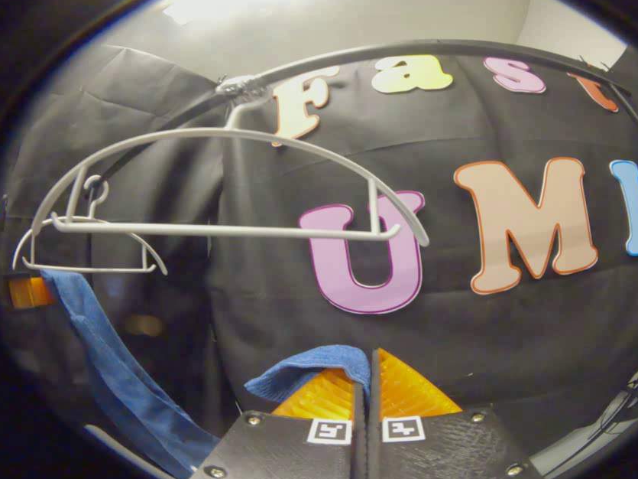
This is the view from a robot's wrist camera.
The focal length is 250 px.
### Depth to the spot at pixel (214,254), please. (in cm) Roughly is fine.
69 centimeters

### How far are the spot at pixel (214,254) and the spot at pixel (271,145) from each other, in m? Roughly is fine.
0.40 meters

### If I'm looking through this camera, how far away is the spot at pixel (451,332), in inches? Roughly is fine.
16 inches

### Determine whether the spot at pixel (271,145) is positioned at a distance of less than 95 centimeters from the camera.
yes

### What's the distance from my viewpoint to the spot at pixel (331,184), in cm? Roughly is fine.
58 centimeters

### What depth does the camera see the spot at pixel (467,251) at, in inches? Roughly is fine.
16 inches

